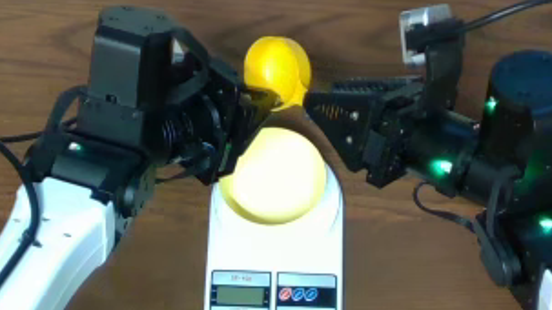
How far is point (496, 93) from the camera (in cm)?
55.9
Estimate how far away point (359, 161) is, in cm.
67.5
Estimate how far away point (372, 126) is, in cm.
65.3
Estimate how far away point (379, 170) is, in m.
0.652
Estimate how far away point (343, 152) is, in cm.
68.4
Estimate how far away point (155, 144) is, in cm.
64.8
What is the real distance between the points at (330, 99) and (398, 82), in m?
0.060
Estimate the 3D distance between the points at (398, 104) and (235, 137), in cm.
13.8
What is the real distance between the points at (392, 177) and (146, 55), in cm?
22.2
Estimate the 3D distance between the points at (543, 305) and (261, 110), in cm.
29.1
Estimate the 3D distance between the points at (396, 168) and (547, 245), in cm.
15.1
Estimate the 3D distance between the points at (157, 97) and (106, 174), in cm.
8.9
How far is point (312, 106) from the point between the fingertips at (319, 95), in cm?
2.4
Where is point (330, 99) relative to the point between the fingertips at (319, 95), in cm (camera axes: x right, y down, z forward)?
0.5, 1.1, -3.6
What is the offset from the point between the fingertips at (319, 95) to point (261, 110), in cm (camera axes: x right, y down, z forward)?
-5.1, 1.3, -0.3
